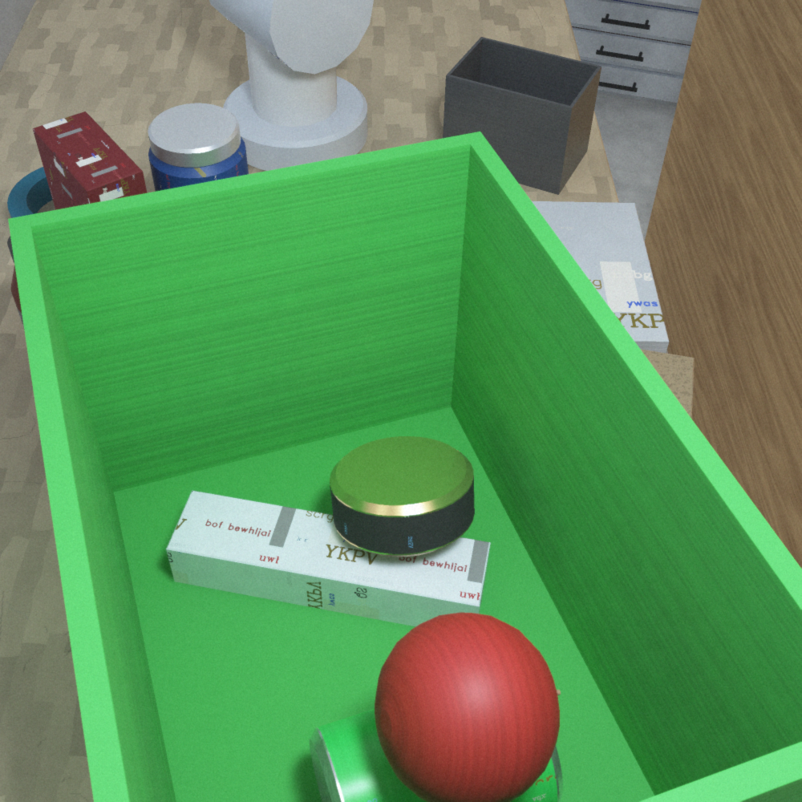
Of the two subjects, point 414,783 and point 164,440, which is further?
point 164,440

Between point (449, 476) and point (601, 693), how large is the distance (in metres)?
0.15

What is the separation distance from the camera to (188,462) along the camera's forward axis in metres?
0.68

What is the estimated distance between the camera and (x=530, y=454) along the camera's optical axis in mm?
595

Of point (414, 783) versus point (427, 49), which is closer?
point (414, 783)

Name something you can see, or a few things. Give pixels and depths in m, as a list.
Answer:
- bin (520, 119): 0.876 m

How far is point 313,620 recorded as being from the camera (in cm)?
60.7

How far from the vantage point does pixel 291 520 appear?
61.3 centimetres

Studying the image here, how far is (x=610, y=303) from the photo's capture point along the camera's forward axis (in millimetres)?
713

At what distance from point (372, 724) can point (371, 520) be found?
11.8 centimetres

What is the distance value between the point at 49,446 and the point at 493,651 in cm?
20.1

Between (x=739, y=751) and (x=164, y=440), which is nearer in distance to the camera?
(x=739, y=751)

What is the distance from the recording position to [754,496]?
151.0cm

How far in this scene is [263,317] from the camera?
1.993 feet

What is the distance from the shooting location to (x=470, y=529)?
65.4 centimetres

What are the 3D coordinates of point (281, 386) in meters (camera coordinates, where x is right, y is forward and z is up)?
(-0.077, 0.654, 0.009)

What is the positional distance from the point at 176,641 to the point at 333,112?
1.749 feet

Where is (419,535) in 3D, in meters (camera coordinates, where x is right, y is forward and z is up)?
(0.010, 0.568, -0.075)
